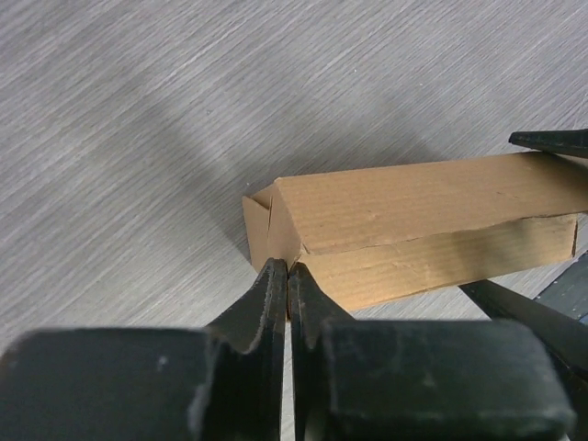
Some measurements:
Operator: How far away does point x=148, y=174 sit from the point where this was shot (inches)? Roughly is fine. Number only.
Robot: 9
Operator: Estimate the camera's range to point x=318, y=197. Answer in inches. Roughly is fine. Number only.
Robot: 5
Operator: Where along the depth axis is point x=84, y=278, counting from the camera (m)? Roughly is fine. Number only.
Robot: 0.22
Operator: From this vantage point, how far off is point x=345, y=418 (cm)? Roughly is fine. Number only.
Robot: 3
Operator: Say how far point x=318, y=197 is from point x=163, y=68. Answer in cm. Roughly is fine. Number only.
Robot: 14
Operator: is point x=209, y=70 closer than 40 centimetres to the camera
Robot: Yes.
